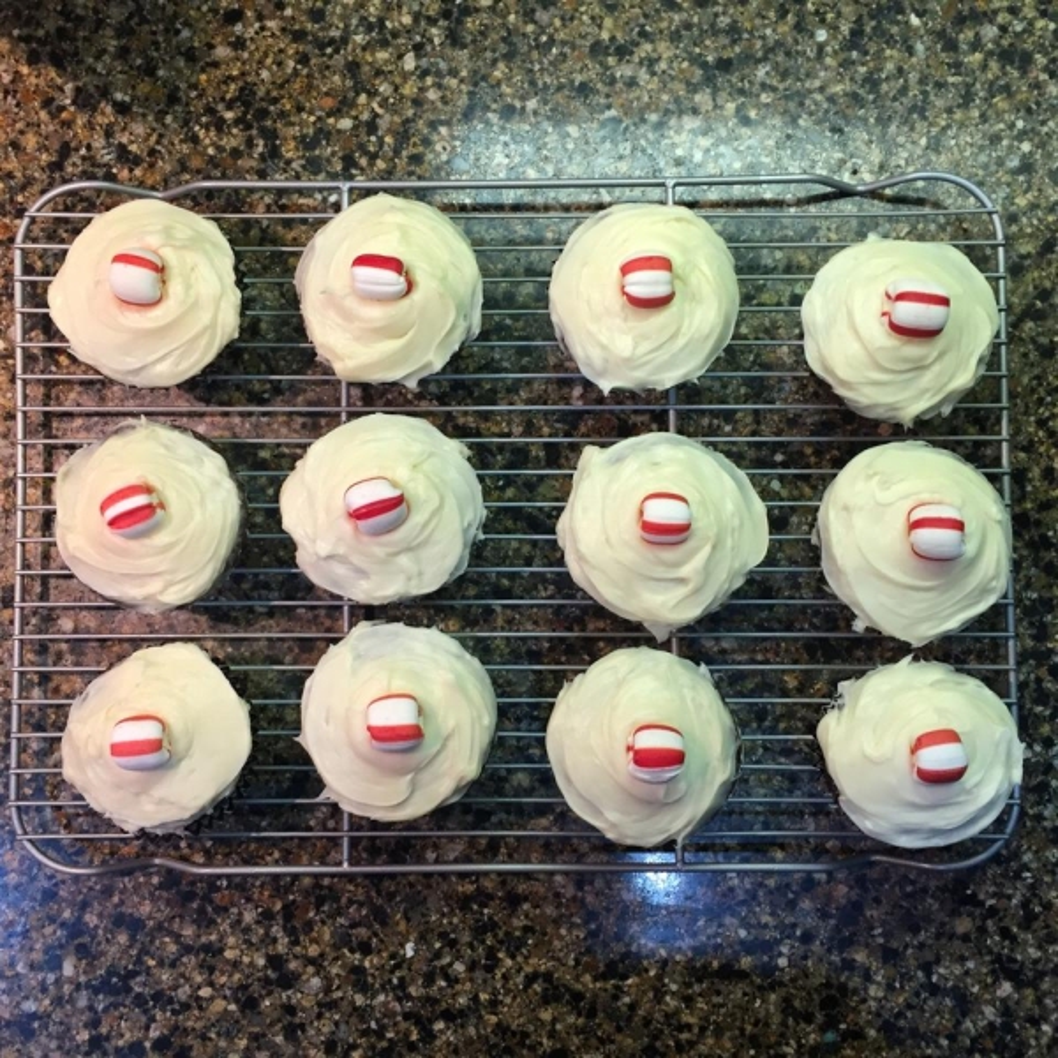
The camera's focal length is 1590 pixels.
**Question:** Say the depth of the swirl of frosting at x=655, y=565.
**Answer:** 57.4 centimeters

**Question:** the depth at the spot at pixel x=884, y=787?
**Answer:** 57.3 centimeters

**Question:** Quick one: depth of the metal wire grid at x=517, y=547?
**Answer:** 61.9 centimeters

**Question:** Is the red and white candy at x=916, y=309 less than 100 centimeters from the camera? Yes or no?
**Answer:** yes

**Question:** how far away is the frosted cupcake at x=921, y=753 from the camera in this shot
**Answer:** 55.6 centimeters

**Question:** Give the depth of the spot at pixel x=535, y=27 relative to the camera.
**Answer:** 63.6 centimeters

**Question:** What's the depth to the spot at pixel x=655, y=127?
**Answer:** 63.2 centimeters

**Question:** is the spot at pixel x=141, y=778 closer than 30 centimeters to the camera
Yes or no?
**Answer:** no

